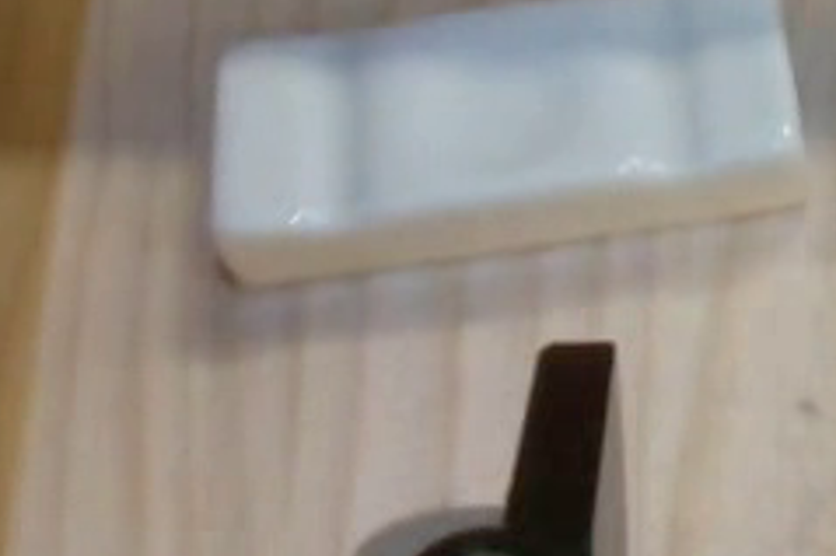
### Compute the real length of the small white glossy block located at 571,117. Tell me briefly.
My estimate is 4.0 inches.

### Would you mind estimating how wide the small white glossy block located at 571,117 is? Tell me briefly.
Just about 1.7 inches.

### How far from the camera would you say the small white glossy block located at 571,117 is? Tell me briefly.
14.5 inches.

